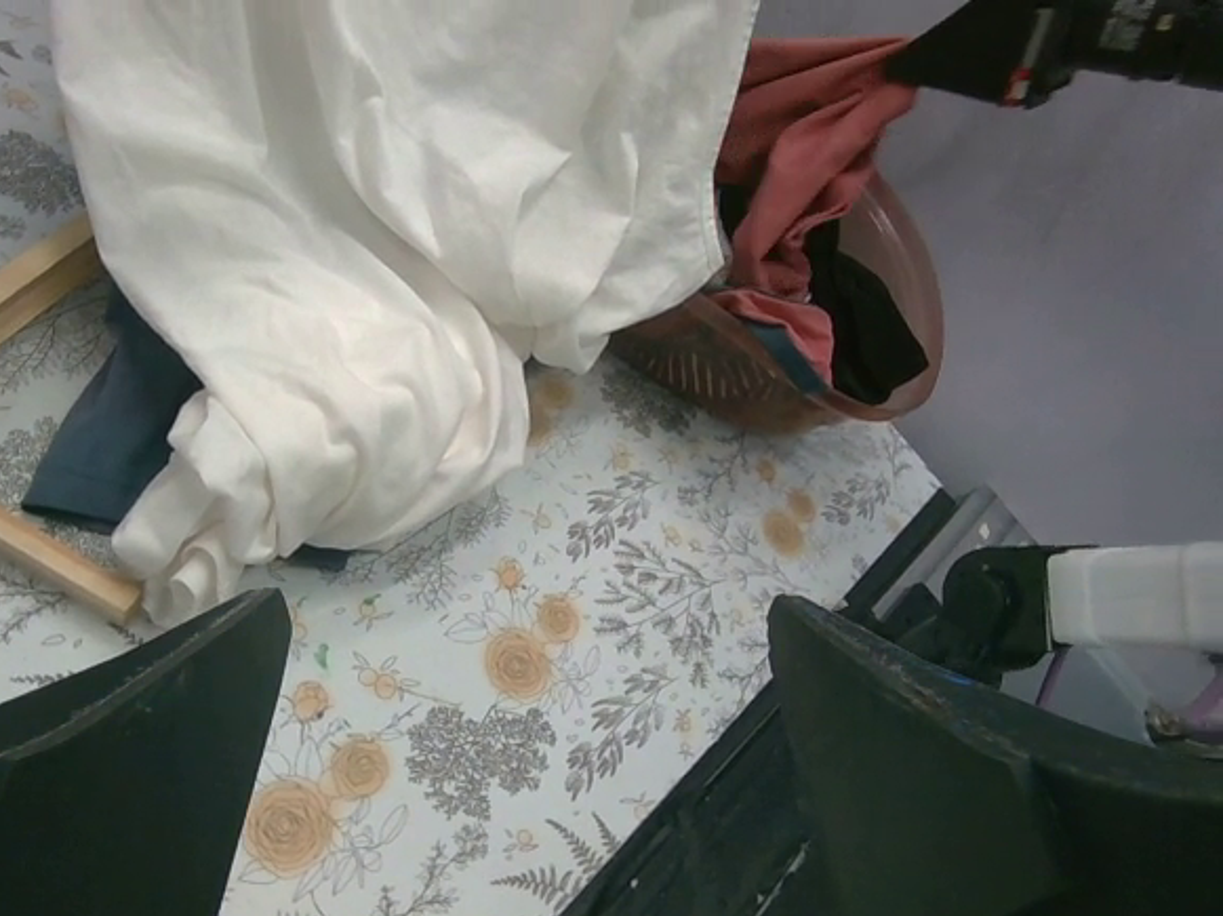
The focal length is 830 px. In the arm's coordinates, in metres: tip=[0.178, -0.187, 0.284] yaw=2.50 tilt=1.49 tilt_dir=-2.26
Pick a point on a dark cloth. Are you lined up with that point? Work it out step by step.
Dark cloth: pixel (108, 453)
Spot straight below the gripper: (230, 875)
Offset right in the picture ≈ -0.096 m
Offset up in the picture ≈ 0.170 m
Picture right, in the arm's axes = (cos(yaw), sin(yaw)) = (cos(2.50), sin(2.50)) = (-0.801, 0.598)
Picture up, in the arm's axes = (-sin(yaw), cos(yaw)) = (-0.598, -0.801)
Move = offset right × picture right + offset up × picture up = -0.096 × (-0.801, 0.598) + 0.170 × (-0.598, -0.801) = (-0.025, -0.194) m
Goal = tip + move = (0.178, -0.187) + (-0.025, -0.194) = (0.153, -0.381) m
Length of the move = √((-0.025)² + (-0.194)²) = 0.196 m
Lined up (within 0.02 m)? 0.196 ≥ 0.02, so no
